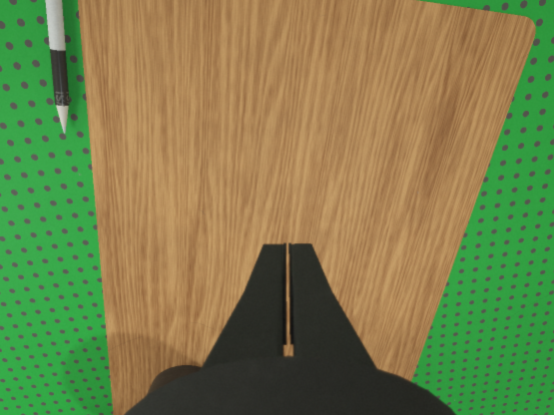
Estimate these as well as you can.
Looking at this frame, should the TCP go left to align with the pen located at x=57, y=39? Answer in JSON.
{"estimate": true}
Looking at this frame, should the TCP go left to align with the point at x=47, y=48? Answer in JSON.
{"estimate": true}
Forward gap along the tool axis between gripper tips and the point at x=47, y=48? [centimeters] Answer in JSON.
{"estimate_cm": 12.8}
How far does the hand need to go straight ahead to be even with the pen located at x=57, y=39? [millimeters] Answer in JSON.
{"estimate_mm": 122}
